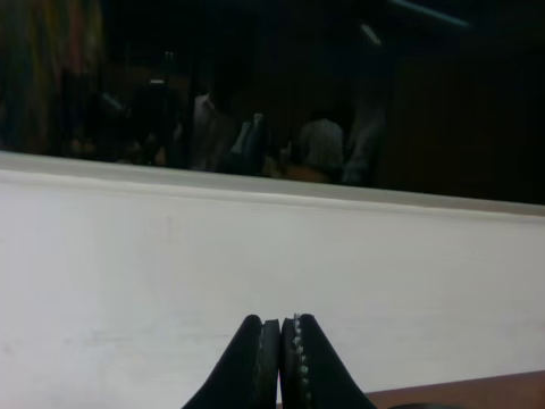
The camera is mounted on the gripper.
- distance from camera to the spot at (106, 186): 17.9 inches.
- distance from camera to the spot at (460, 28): 26.2 inches.
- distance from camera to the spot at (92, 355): 20.1 inches.
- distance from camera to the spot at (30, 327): 18.7 inches.
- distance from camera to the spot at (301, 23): 23.1 inches.
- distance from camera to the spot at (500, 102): 29.0 inches.
